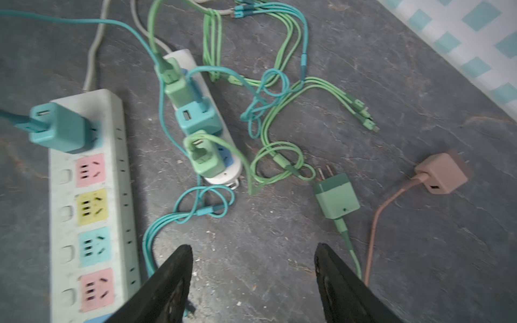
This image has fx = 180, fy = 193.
If a waterline drawn on the image rose steadily from its bottom edge, which of the white power strip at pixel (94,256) or the green two-pin plug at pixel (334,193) would it reach last?
Answer:
the green two-pin plug
Sliding a ruler held flat across the picture from its top edge downward, which of the white power strip or the green two-pin plug does the ruler reach first?
Answer:
the green two-pin plug
After a top-bottom mirror of this image, would the white power strip sit in the left or right half?
Answer:
left
In the camera view, does sliding the white power strip toward the green two-pin plug mean moving it right or left?
Answer:
right
If a wipe transition reveals the image starting from the left edge, is the gripper revealed after or before the green two-pin plug?
Answer:
before
